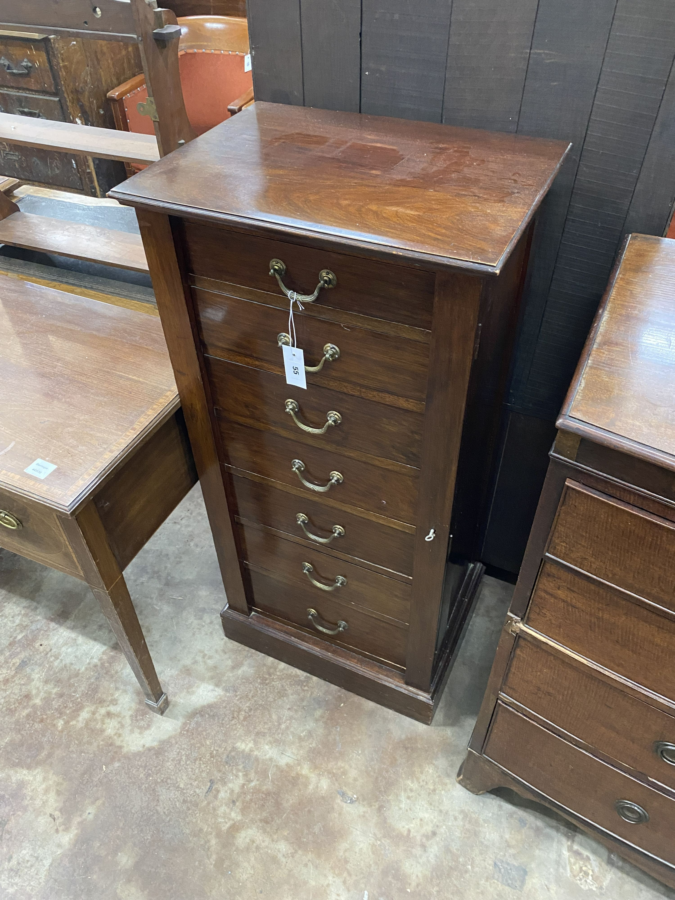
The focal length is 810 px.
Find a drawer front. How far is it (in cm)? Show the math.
Position in the image: (305, 270)
Edges: (185, 243), (433, 302)
Size in the image = √((433 - 185)² + (302 - 243)²) = 255 px
Actual size ≈ 38.2 cm
Distance from the camera = focal length · actual size / size in the image = 810 · 38.2 / 255 = 121.3 cm
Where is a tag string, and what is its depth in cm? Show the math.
Position in the image: (291, 317)
Edges: (293, 291), (293, 346)
Size in the image = 346 - 291 = 55 px
Actual size ≈ 8.4 cm
Distance from the camera = focal length · actual size / size in the image = 810 · 8.4 / 55 = 123.7 cm
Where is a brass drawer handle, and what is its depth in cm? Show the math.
Position in the image: (302, 297)
Edges: (269, 273), (334, 286)
Size in the image = √((334 - 269)² + (286 - 273)²) = 66 px
Actual size ≈ 10.0 cm
Distance from the camera = focal length · actual size / size in the image = 810 · 10.0 / 66 = 122.7 cm
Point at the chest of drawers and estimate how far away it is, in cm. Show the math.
Position in the image: (369, 373)
Edges: (333, 116), (360, 692)
Size in the image = √((360 - 333)² + (692 - 116)²) = 577 px
Actual size ≈ 95.8 cm
Distance from the camera = focal length · actual size / size in the image = 810 · 95.8 / 577 = 134.5 cm
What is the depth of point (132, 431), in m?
1.51
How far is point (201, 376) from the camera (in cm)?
144.8
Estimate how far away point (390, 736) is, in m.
1.81
